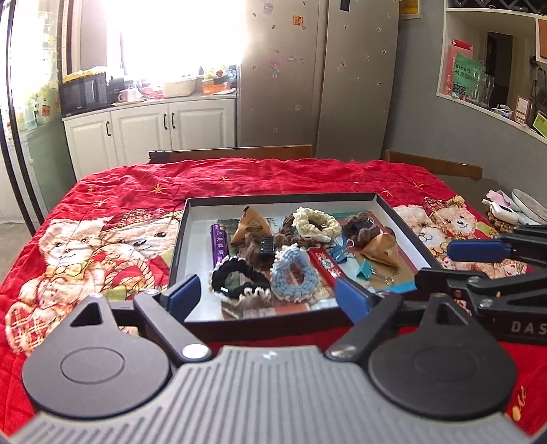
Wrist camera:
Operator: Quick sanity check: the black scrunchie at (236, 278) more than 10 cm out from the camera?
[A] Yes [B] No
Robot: A
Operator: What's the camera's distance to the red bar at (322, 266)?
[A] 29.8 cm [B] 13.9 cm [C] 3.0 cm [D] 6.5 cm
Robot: A
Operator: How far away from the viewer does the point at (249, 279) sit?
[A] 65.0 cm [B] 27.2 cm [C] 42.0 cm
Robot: B
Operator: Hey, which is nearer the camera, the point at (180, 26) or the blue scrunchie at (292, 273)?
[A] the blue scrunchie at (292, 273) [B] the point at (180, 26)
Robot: A
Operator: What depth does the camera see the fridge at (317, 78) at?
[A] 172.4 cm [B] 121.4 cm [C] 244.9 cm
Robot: B
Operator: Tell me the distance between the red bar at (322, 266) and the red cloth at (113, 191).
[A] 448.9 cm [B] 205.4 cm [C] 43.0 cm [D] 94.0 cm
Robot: C
